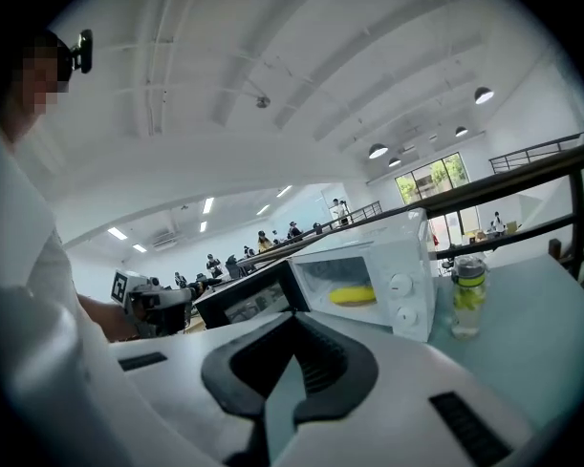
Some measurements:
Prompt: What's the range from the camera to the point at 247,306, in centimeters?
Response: 43.8

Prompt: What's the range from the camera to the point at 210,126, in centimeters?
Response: 210.2

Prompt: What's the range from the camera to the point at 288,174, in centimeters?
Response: 307.2

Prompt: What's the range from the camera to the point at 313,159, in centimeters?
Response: 375.9

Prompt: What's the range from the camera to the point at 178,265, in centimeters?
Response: 487.4

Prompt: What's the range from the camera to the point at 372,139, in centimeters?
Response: 442.3

